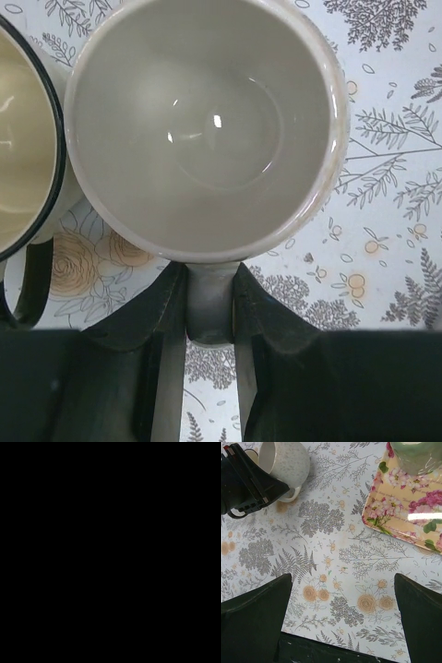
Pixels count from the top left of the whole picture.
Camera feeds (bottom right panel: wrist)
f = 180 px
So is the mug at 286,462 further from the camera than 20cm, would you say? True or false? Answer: True
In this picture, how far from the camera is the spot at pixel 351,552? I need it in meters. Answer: 0.387
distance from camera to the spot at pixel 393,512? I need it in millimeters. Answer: 336
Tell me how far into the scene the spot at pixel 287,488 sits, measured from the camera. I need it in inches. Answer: 14.9
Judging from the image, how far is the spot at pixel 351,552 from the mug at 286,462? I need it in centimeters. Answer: 21.7
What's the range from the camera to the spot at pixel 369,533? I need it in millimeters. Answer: 366
